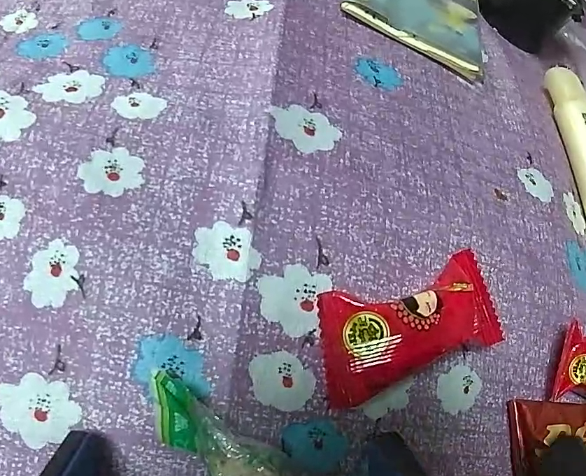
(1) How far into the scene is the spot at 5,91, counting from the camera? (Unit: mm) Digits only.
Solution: 128
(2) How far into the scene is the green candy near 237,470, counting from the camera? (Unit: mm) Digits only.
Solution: 95
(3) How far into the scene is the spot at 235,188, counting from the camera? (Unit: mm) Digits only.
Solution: 137
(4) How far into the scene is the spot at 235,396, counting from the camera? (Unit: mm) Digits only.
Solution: 116
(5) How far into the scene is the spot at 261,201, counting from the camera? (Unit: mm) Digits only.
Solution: 138
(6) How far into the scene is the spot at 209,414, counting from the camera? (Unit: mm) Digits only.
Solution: 104
